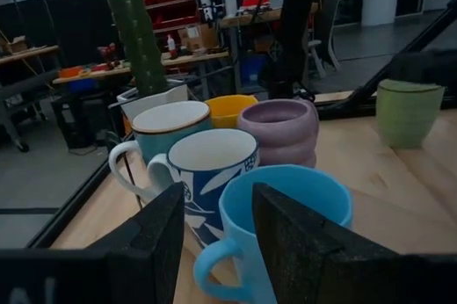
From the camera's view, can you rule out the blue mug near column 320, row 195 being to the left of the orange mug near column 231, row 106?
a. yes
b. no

a. yes

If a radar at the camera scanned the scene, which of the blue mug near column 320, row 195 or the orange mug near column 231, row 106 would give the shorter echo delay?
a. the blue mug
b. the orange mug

a. the blue mug

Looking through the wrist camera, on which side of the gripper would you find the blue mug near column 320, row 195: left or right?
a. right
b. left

a. right

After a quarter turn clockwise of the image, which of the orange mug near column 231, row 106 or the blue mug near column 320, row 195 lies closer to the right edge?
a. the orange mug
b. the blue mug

a. the orange mug

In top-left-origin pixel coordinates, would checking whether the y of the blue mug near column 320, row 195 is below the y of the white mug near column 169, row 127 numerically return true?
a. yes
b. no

b. no

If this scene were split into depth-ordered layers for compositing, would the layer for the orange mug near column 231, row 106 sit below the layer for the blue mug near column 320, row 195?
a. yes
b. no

a. yes

